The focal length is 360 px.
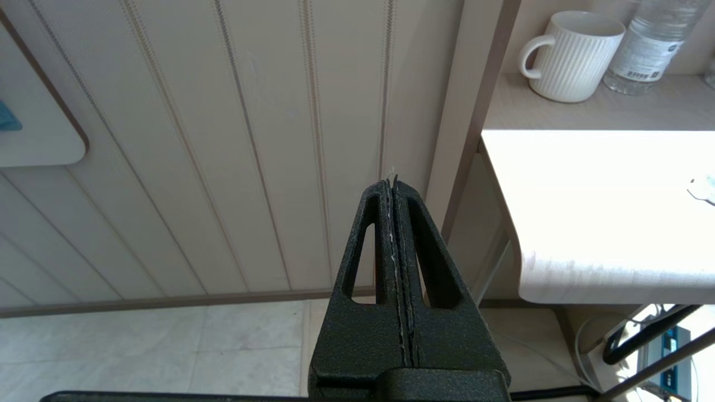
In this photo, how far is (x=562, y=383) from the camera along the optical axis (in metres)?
0.969

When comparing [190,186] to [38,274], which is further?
[38,274]

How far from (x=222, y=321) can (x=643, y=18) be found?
1.135 m

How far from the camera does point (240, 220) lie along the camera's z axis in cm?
84.6

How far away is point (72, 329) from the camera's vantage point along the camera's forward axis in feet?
3.500

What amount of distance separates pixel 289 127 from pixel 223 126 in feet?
0.393

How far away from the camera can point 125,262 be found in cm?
94.4

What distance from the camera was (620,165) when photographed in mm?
437

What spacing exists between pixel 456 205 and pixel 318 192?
31.1cm

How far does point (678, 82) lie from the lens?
573 millimetres

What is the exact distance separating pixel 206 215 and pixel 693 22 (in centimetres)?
90.1

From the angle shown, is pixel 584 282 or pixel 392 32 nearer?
pixel 584 282

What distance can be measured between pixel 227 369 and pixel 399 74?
862mm

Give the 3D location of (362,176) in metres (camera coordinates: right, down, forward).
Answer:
(0.005, -0.066, 0.765)

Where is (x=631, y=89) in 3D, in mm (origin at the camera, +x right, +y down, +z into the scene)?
(411, -182, 551)

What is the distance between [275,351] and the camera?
39.43 inches

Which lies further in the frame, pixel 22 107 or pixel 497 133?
pixel 22 107

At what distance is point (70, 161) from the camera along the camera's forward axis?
0.682m

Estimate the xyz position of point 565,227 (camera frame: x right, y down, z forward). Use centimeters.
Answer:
(20.9, 2.0, 37.1)

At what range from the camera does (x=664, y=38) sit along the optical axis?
0.493m

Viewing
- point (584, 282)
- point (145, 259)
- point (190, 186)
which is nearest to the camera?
point (584, 282)

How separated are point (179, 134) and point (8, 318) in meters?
0.979

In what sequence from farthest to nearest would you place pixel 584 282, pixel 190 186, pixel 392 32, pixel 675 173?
1. pixel 190 186
2. pixel 392 32
3. pixel 675 173
4. pixel 584 282
